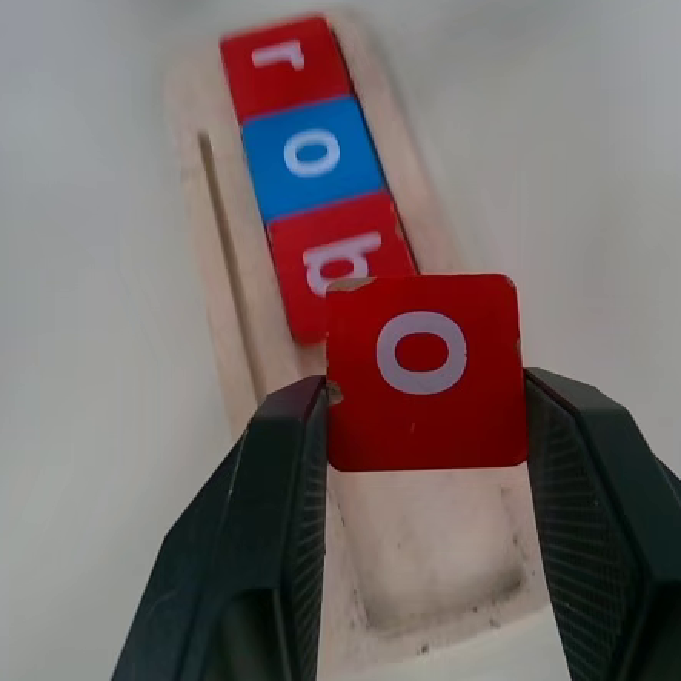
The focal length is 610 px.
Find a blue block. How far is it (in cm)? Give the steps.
Position in the image: (312, 159)
Edge pixels: (251, 174), (370, 141)
Size in pixels = sqrt((370 - 251)^2 + (174 - 141)^2) = 123 px
Actual size: about 3.3 cm
Distance from the camera = focal length * actual size / size in pixels = 610 * 3.3 / 123 = 16.4 cm
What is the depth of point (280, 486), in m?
0.067
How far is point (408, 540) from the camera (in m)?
0.139
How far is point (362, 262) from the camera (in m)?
0.148
